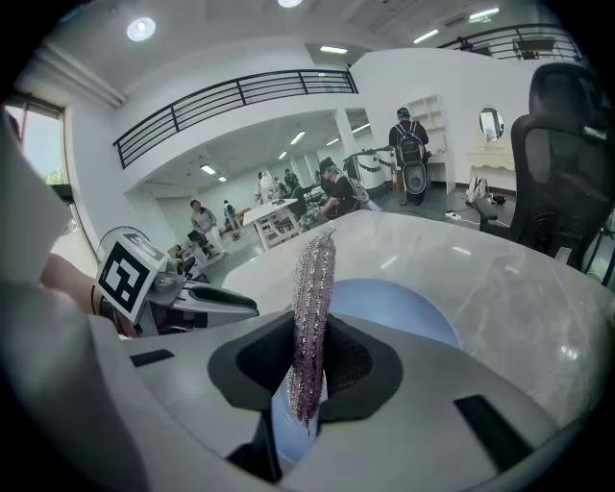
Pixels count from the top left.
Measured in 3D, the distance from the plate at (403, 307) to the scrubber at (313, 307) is 16.8 centimetres.
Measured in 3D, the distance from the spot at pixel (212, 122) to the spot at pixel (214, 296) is 353.0 centimetres.
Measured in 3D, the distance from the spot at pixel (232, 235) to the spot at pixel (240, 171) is 232.3 centimetres.
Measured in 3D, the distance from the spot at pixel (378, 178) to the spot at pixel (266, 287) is 345.6 centimetres.
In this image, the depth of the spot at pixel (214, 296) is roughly 18.5 centimetres.
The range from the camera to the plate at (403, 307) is 18.0 centimetres.
